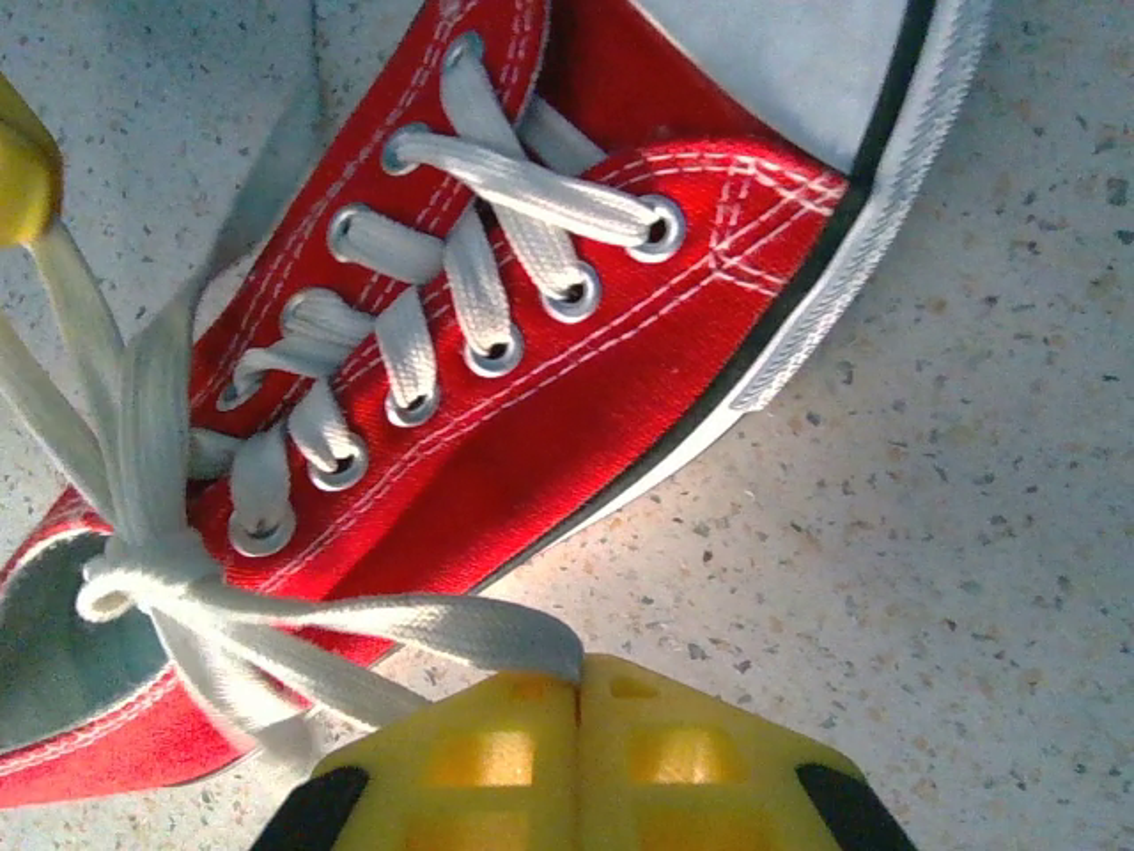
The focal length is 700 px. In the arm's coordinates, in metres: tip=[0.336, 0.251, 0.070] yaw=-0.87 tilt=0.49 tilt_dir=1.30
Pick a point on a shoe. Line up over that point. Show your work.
Shoe: pixel (479, 344)
Spot straight below the gripper: (657, 577)
Offset right in the picture ≈ -0.020 m
Offset up in the picture ≈ 0.047 m
Picture right, in the arm's axes = (cos(yaw), sin(yaw)) = (cos(-0.87), sin(-0.87)) = (0.645, -0.764)
Picture up, in the arm's axes = (-sin(yaw), cos(yaw)) = (0.764, 0.645)
Move = offset right × picture right + offset up × picture up = -0.020 × (0.645, -0.764) + 0.047 × (0.764, 0.645) = (0.023, 0.046) m
New position = tip + move = (0.336, 0.251) + (0.023, 0.046) = (0.359, 0.297) m
Distance to move = √(0.023² + 0.046²) = 0.051 m
Lined up to begin with (within 0.02 m)? 0.051 ≥ 0.02, so no
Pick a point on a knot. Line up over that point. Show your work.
Knot: pixel (144, 575)
Spot straight below the gripper: (657, 577)
Offset right in the picture ≈ -0.054 m
Offset up in the picture ≈ 0.017 m
Picture right, in the arm's axes = (cos(yaw), sin(yaw)) = (cos(-0.87), sin(-0.87)) = (0.645, -0.764)
Picture up, in the arm's axes = (-sin(yaw), cos(yaw)) = (0.764, 0.645)
Move = offset right × picture right + offset up × picture up = -0.054 × (0.645, -0.764) + 0.017 × (0.764, 0.645) = (-0.022, 0.052) m
New position = tip + move = (0.336, 0.251) + (-0.022, 0.052) = (0.314, 0.303) m
Distance to move = √((-0.022)² + 0.052²) = 0.056 m
Lined up to begin with (within 0.02 m)? 0.056 ≥ 0.02, so no
